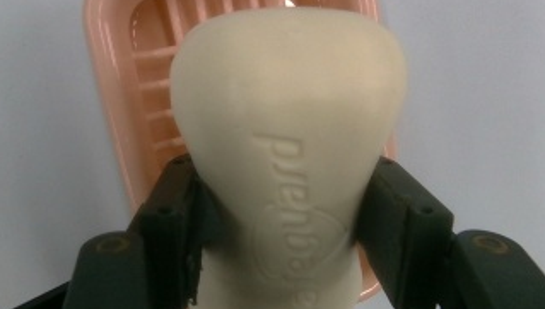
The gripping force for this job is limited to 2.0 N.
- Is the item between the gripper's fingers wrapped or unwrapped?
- Unwrapped
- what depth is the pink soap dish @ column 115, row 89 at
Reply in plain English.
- Approximately 10.5 centimeters.
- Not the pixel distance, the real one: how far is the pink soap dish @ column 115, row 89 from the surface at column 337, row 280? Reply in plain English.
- Estimated: 8.0 centimeters.
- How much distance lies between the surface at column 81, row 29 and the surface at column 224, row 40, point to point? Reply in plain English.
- Somewhere around 8.0 centimeters.
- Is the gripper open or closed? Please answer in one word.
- Open
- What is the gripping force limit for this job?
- The gripping force limit is 2.0 N.
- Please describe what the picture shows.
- A cream-coloured bar of soap with raised lettering is positioned between two black gripper fingers above a pink slatted dish on a pale surface.
